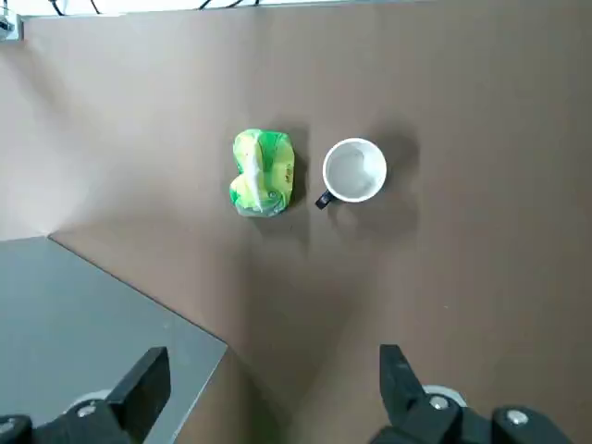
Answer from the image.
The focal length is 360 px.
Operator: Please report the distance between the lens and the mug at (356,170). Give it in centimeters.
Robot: 61.8cm
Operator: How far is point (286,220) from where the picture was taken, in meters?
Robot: 0.634m
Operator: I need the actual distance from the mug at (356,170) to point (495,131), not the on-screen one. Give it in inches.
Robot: 9.5in
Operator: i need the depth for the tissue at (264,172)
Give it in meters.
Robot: 0.582m
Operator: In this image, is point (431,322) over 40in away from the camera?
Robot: No
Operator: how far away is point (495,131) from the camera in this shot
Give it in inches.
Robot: 23.6in
